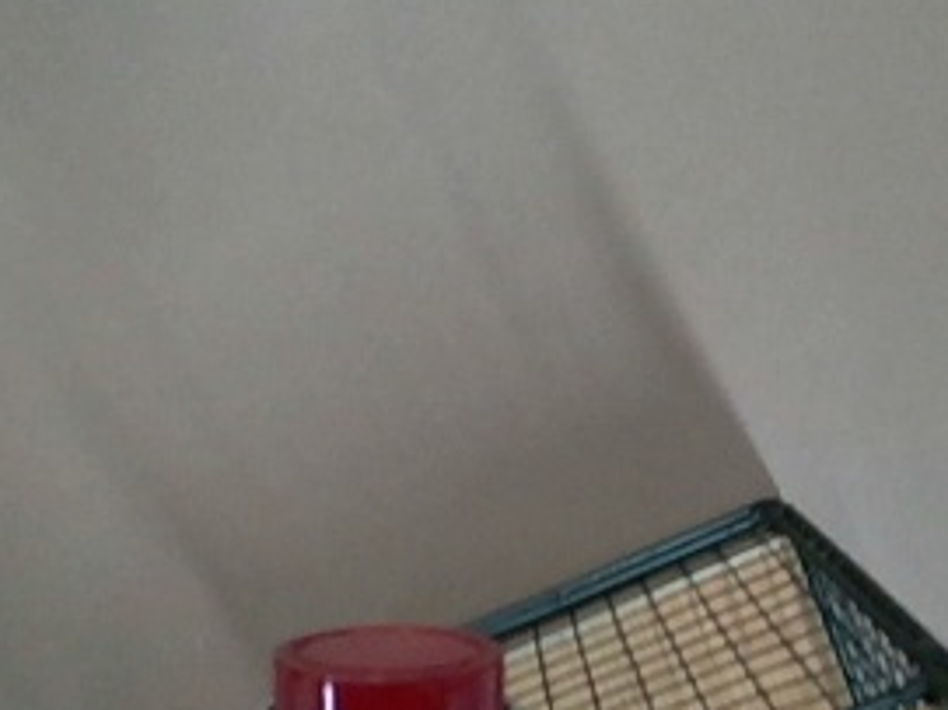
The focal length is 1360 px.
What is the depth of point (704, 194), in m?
0.410
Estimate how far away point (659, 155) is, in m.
0.407
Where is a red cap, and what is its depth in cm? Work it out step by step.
Location: (358, 680)
Opposite edges: (274, 683), (501, 683)
Size in pixels = 501 - 274 = 227 px
Actual size ~ 2.2 cm
Distance from the camera = focal length * actual size / size in pixels = 1360 * 2.2 / 227 = 13.2 cm
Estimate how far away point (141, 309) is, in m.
0.415
